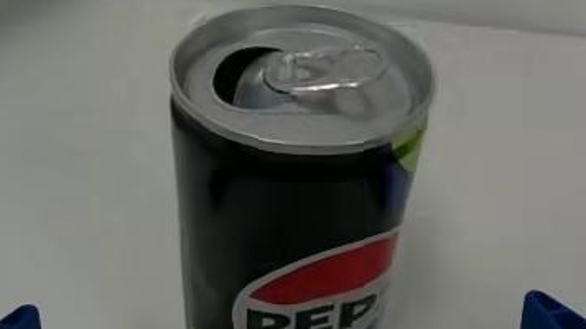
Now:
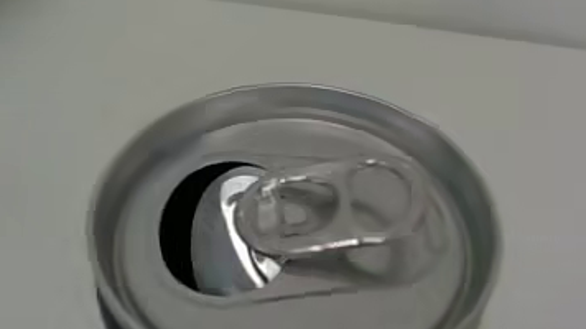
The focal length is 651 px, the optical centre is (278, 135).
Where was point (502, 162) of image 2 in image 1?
[485, 123]
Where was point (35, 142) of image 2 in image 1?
[83, 111]
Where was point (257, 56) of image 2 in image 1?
hidden
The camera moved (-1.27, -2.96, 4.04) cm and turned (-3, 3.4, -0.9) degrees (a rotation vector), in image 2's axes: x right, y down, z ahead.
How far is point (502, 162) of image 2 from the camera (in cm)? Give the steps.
Same point in image 1: (485, 123)
Lens distortion: small
With the camera's turn undone = (485, 123) rotated by (3, -3.4, 0.9) degrees = (444, 92)
Parallax in y = 92 − 162 = -70 px
Pixels from centre = 92 − 135 = -43 px
Depth = (focal length × move down − pixels from centre × move ahead) ÷ parallax = (651 × (-2.96) − (-43) × 4.04) ÷ (-70) = (-1926.96 − (-173.72)) ÷ (-70) = -1753.24 ÷ (-70) = 25.0 cm
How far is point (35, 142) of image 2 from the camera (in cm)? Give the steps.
Same point in image 1: (83, 111)
Lens distortion: small
With the camera's turn undone = (83, 111) rotated by (3, -3.4, 0.9) degrees = (40, 72)
Parallax in y = 72 − 142 = -70 px
Pixels from centre = 72 − 135 = -63 px
Depth = (focal length × move down − pixels from centre × move ahead) ÷ parallax = (651 × (-2.96) − (-63) × 4.04) ÷ (-70) = (-1926.96 − (-254.52)) ÷ (-70) = -1672.44 ÷ (-70) = 23.9 cm
